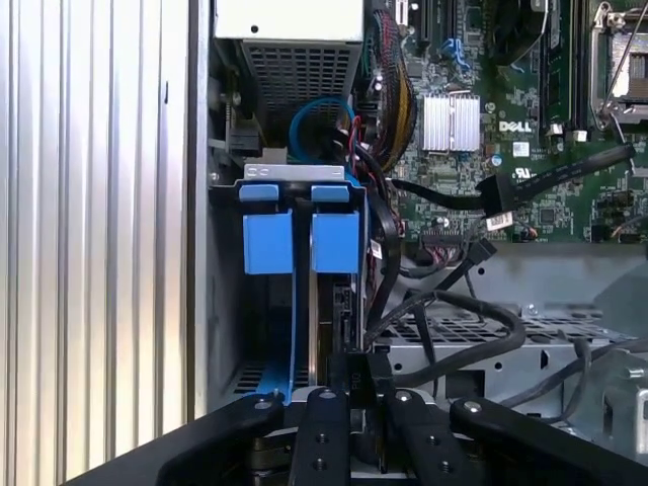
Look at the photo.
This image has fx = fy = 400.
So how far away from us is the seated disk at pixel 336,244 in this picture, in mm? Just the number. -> 177
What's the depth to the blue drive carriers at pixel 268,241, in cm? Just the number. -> 17.5
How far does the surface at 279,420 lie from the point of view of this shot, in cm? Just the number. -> 10.7
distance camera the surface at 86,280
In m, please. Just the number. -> 0.321
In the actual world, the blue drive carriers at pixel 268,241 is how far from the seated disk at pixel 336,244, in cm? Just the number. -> 3.0
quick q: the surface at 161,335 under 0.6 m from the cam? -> Yep
